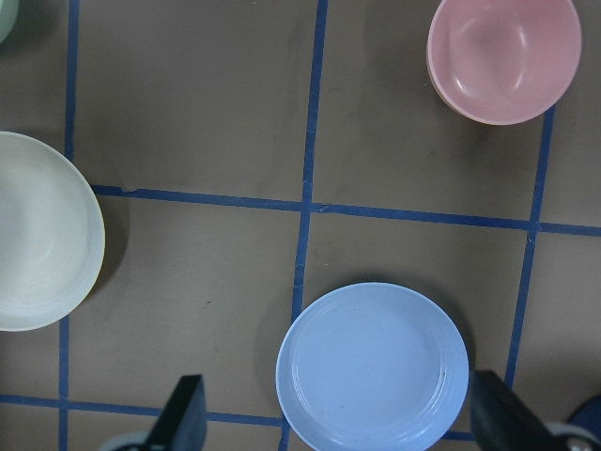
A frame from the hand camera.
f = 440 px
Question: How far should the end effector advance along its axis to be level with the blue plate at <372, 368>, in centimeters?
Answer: ~30.0 cm

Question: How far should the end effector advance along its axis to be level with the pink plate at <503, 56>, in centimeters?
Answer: ~29.1 cm

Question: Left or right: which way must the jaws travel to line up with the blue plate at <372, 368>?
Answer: right

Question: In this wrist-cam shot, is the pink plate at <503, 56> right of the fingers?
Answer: yes

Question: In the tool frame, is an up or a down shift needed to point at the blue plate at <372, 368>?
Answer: down

